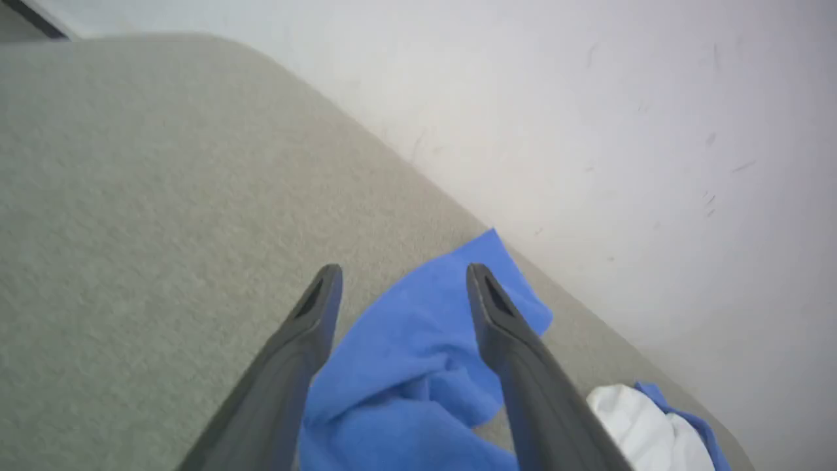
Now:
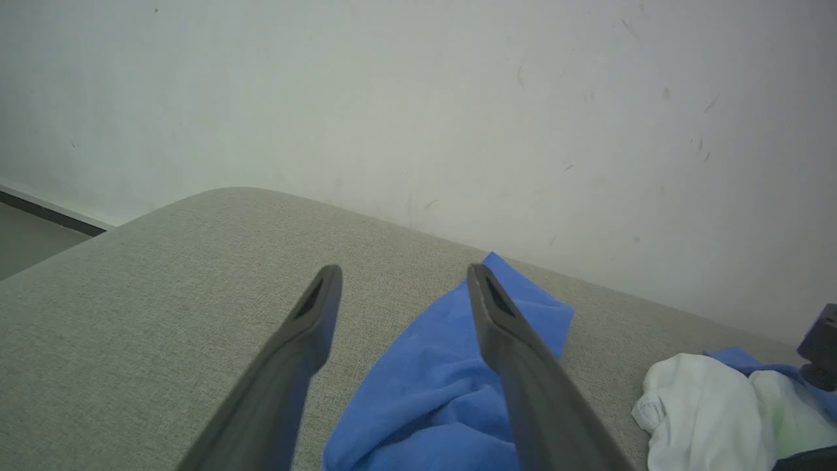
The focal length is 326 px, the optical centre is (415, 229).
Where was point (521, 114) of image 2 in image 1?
[571, 97]
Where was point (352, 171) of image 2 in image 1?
[371, 79]
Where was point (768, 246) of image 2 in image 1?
[711, 308]
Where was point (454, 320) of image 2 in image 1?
[443, 287]
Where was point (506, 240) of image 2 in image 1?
[495, 213]
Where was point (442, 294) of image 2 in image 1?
[435, 255]
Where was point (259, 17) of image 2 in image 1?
out of view
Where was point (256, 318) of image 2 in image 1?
[240, 218]
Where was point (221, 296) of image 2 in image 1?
[203, 177]
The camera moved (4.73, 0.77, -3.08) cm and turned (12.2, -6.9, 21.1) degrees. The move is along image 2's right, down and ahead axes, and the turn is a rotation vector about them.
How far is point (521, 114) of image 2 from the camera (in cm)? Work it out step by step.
Match in image 1: (571, 97)
Lens distortion: small
With the camera's turn undone = (571, 97) rotated by (-12.2, 6.9, -21.1) degrees = (561, 114)
Disparity in x = 561 - 521 = 40 px
Pixels from centre = 561 - 415 = 146 px
Depth = (focal length · move right - pixels from centre · move ahead) / disparity = (326 · 4.73 - 146 · (-3.08)) / 40 = (1541.98 - (-449.68)) / 40 = 1991.66 / 40 = 49.8 cm
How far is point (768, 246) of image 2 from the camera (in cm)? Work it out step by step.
Match in image 1: (711, 308)
Lens distortion: too large to triangulate
Depth by eye ≈ 49.0 cm
